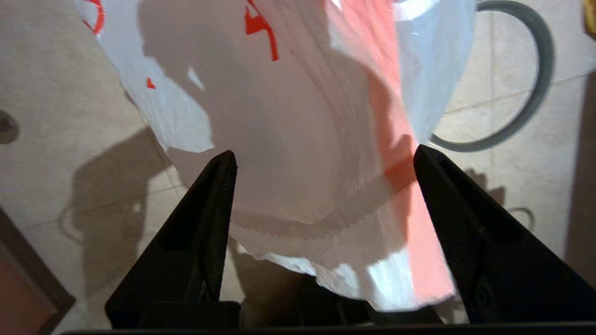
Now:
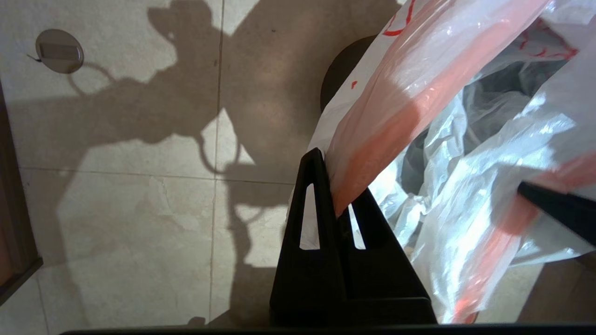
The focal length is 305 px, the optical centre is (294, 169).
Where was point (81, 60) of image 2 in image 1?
[16, 126]
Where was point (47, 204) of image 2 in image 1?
[55, 253]
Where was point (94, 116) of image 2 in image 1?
[51, 168]
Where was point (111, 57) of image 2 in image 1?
[38, 114]
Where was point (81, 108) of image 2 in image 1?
[38, 166]
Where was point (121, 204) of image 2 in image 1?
[109, 234]
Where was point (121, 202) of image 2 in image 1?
[109, 232]
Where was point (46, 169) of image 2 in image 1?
[40, 225]
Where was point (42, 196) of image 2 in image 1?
[48, 247]
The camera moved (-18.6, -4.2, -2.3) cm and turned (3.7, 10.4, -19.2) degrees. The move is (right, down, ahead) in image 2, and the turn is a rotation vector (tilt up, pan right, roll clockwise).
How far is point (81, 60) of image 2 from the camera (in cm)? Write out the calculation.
Same point in image 1: (16, 126)
Lens distortion: small
Corrected for the turn = (16, 126) rotated by (-3.7, -10.4, 19.2) degrees = (-64, 23)
Shift in x = -64 - 81 = -145 px
Pixels from centre = -64 - 294 = -358 px
Depth = (focal length * move right - pixels from centre * move ahead) / shift = (305 * (-18.6) - (-358) * (-2.3)) / (-145) = (-5673 - 823.4) / (-145) = -6496.4 / (-145) = 44.8 cm
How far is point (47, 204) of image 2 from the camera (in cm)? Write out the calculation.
Same point in image 1: (55, 253)
Lens distortion: small
Corrected for the turn = (55, 253) rotated by (-3.7, -10.4, 19.2) degrees = (-77, 181)
Shift in x = -77 - 47 = -124 px
Pixels from centre = -77 - 294 = -371 px
Depth = (focal length * move right - pixels from centre * move ahead) / shift = (305 * (-18.6) - (-371) * (-2.3)) / (-124) = (-5673 - 853.3) / (-124) = -6526.3 / (-124) = 52.6 cm
